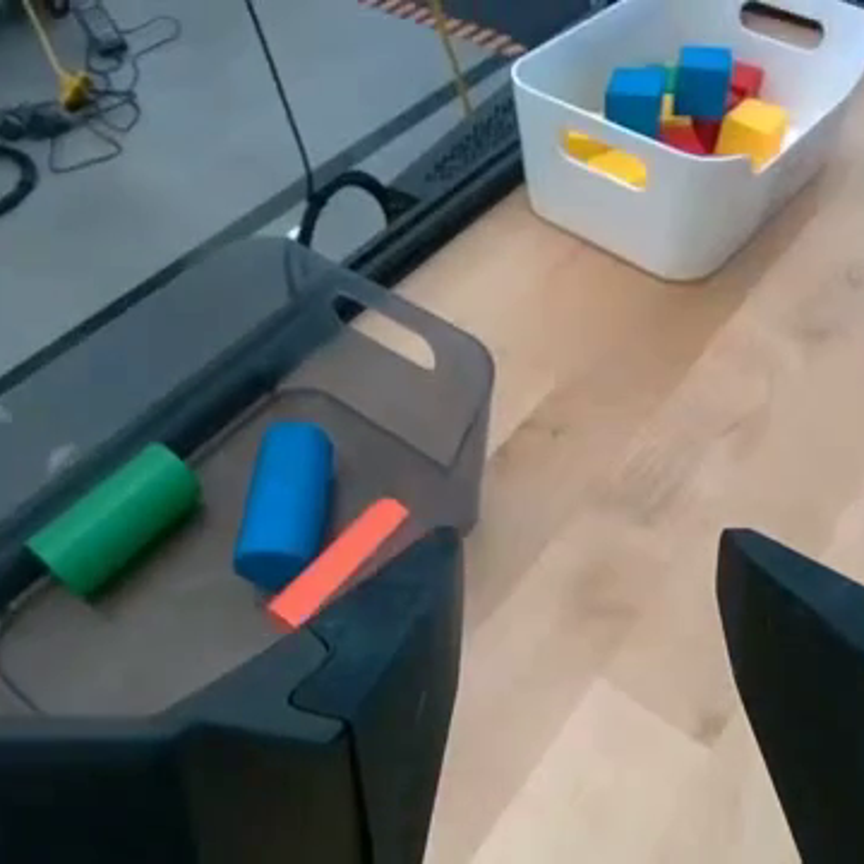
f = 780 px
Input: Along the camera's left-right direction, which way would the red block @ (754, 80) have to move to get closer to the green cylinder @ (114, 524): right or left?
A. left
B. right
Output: A
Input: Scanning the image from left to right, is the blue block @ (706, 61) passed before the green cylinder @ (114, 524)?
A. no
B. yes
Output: A
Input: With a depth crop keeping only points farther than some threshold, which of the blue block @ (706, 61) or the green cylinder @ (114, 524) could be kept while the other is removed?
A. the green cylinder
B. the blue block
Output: B
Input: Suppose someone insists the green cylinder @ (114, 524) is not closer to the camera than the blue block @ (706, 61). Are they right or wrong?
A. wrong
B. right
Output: A
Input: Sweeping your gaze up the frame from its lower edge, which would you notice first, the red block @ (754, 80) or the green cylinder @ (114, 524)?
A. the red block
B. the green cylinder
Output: B
